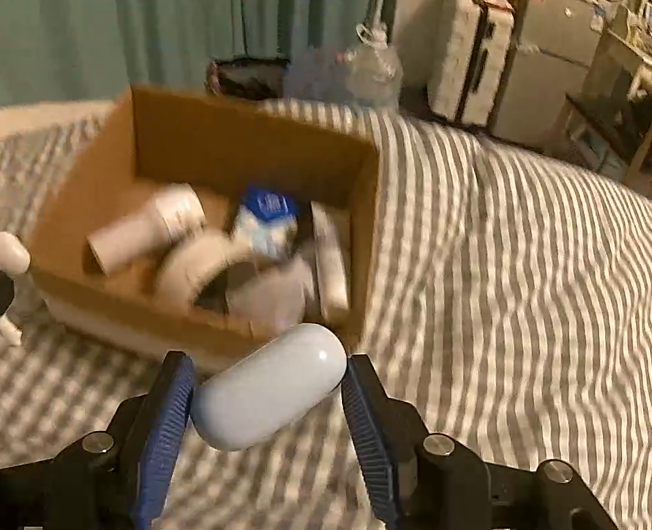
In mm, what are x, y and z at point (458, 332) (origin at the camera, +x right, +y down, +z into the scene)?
(123, 61, 374)

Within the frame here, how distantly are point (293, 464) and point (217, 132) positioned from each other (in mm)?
296

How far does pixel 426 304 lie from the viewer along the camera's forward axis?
0.394 m

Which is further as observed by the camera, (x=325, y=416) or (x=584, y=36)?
(x=584, y=36)

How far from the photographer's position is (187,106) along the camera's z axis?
1.156 ft

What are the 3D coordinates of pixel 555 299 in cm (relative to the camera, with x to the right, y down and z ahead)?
(24.1, 3.3, 39.6)

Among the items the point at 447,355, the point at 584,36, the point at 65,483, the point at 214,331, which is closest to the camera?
the point at 65,483

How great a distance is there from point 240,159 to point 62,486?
1.212 ft

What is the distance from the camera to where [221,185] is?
41.6cm

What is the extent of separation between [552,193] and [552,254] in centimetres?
9.3

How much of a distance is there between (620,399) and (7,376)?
56.6 centimetres

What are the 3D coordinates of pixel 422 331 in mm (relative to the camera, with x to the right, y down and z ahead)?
(89, 60, 379)

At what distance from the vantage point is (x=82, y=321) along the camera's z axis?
0.928 ft

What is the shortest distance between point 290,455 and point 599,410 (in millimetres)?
289

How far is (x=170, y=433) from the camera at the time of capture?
0.286ft

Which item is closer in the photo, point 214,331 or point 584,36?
point 214,331

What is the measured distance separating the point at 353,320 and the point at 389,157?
0.254 metres

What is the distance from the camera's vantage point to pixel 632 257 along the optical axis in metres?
0.437

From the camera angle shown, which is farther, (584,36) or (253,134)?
(584,36)

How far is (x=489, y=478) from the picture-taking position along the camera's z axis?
67 mm

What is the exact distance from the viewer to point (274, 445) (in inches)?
11.95

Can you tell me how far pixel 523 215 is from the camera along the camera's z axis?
1.467 ft

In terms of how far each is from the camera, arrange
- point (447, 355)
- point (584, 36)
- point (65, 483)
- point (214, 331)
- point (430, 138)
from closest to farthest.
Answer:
point (65, 483) < point (214, 331) < point (447, 355) < point (430, 138) < point (584, 36)
